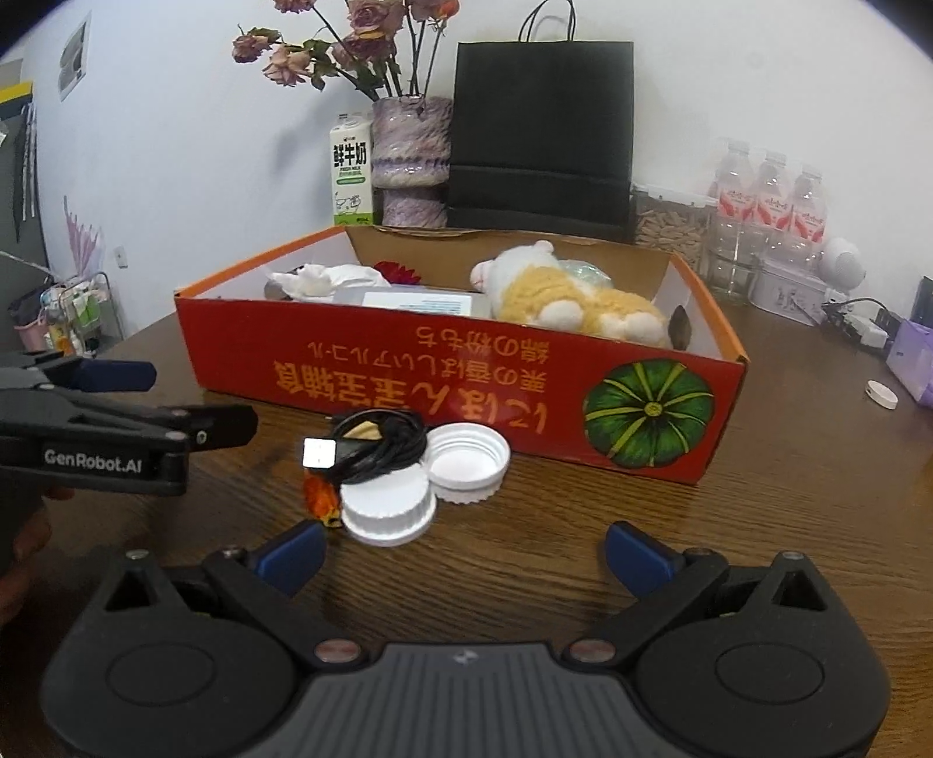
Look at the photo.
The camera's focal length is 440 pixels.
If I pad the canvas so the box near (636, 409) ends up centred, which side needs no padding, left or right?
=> left
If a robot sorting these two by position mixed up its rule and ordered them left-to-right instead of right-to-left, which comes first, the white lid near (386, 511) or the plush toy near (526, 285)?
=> the white lid
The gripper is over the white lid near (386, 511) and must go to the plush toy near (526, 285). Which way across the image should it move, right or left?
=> right
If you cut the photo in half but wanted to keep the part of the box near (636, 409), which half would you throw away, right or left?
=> left
